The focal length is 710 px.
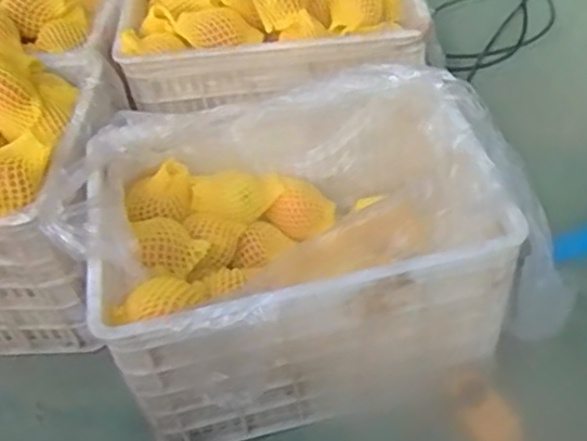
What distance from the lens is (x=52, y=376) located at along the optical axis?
103.3 centimetres

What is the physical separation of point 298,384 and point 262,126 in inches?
13.53

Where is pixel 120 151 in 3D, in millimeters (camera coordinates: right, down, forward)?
(-221, -89, 930)

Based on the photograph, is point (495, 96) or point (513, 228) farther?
point (495, 96)

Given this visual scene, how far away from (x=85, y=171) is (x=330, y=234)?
32.0 centimetres

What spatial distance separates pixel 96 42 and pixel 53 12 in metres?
0.081

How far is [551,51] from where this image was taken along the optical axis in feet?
4.462

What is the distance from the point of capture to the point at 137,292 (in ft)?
2.591

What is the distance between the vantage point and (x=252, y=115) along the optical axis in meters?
0.946

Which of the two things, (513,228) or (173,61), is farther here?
(173,61)

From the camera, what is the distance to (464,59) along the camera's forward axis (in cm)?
139.3

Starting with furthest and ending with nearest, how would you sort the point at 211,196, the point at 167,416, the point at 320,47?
the point at 320,47, the point at 211,196, the point at 167,416

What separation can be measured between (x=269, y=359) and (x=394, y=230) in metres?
0.204

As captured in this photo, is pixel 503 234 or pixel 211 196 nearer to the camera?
pixel 503 234

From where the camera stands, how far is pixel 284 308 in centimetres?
73.0

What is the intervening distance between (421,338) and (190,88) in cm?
52.6

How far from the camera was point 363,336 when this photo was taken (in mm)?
817

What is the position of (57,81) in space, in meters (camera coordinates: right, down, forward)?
(-0.333, -0.196, 1.033)

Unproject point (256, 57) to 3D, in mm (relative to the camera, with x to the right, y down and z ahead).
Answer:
(-55, -245, 1079)

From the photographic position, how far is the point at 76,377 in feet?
3.363

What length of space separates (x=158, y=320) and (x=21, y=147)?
1.012 feet

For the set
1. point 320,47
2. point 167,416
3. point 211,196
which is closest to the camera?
point 167,416

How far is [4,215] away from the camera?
2.810ft
